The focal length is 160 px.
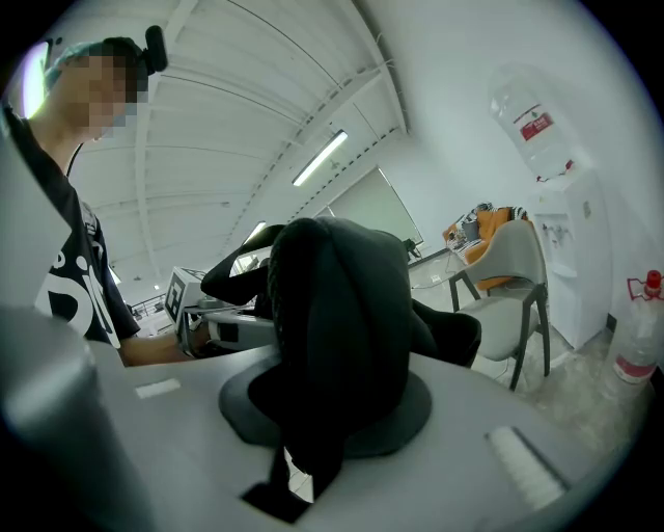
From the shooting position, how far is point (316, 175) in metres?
3.327

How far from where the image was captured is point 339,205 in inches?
167.27

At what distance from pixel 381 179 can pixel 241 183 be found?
3046 millimetres

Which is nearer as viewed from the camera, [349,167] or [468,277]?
[468,277]

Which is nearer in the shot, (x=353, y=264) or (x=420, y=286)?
(x=353, y=264)

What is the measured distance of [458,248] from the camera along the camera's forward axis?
175.4 cm

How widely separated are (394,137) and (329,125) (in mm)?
1824

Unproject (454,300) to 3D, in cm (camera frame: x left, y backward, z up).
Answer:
(-72.2, -75.9, -21.7)

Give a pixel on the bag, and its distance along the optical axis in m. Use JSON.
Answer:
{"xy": [332, 344], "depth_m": 0.066}

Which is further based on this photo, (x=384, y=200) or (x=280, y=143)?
(x=384, y=200)

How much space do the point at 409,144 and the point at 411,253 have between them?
2.449m

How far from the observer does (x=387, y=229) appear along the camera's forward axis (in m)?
3.750

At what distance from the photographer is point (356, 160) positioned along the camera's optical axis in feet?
11.394

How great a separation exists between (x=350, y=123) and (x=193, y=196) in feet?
9.229

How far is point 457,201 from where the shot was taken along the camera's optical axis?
2.594 m

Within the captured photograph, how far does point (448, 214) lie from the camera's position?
9.127 ft

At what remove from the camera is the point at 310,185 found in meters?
3.636

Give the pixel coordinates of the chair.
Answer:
(508,296)

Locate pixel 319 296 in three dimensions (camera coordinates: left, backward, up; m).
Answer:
(0.005, -0.069, -0.015)
